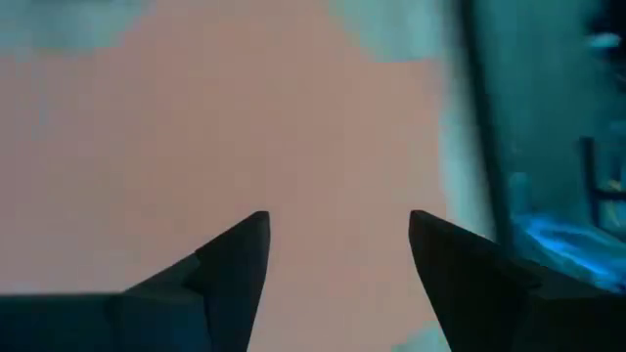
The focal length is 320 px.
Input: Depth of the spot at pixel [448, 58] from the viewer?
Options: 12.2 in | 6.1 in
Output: 12.2 in
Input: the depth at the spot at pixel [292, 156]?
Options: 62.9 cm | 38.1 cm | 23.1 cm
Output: 23.1 cm
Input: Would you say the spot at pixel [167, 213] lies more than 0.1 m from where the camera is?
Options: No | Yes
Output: Yes
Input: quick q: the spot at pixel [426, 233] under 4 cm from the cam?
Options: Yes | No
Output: No
